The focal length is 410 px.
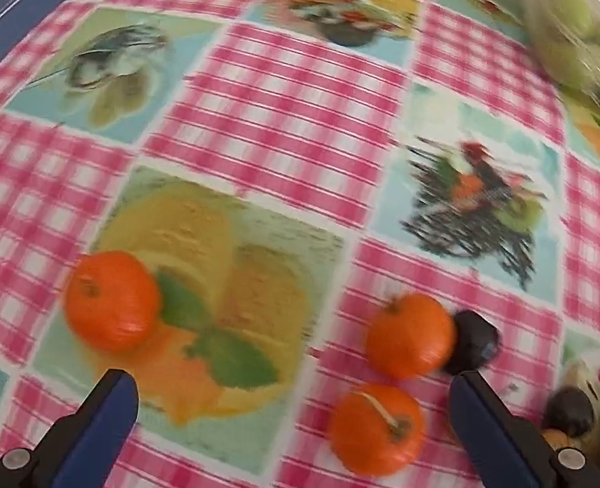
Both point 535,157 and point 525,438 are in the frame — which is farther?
point 535,157

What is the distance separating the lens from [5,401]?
0.14m

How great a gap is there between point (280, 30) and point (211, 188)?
0.448 ft

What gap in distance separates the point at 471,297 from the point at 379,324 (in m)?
0.07

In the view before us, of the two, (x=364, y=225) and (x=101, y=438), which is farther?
(x=364, y=225)

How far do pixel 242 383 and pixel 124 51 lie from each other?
0.23 metres

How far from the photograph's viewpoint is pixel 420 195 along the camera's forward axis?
0.21 metres

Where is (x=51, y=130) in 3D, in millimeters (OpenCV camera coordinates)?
(-149, -70, 204)

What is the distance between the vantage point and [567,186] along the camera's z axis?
22.8 centimetres

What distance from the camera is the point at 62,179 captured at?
19.2 centimetres

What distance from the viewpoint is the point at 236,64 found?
0.23 meters

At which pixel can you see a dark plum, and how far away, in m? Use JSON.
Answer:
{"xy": [473, 340], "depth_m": 0.159}

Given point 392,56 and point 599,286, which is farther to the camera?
point 392,56

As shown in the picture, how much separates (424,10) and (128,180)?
0.903 ft

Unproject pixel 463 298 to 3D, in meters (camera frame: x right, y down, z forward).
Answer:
(0.081, 0.026, 0.188)

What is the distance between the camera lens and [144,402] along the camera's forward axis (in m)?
0.15

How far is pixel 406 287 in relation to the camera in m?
0.19

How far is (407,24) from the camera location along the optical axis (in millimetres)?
277
